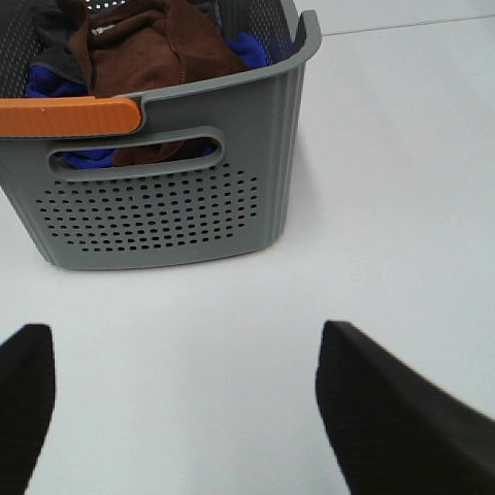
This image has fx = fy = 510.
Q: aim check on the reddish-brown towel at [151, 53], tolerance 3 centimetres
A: nope
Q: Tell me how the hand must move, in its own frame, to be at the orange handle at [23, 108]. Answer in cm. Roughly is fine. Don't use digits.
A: ten centimetres left, then three centimetres up, then twenty-two centimetres forward
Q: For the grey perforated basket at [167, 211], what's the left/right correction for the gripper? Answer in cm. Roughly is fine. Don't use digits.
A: one centimetre left
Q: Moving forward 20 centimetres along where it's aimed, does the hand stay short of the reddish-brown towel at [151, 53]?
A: yep
